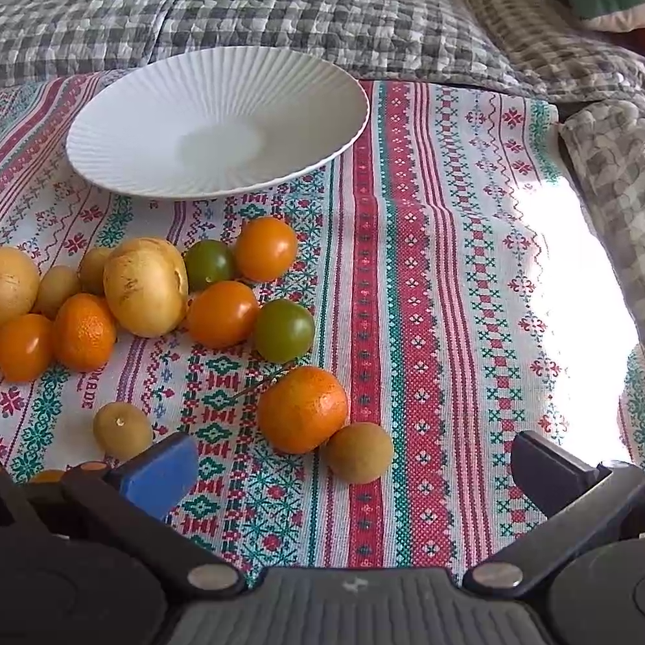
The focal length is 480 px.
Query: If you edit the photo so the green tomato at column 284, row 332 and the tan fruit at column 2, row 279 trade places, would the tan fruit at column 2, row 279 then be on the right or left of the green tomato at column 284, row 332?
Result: right
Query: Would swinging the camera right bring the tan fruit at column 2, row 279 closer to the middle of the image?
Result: no
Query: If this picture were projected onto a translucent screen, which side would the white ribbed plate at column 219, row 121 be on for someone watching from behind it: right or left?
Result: right
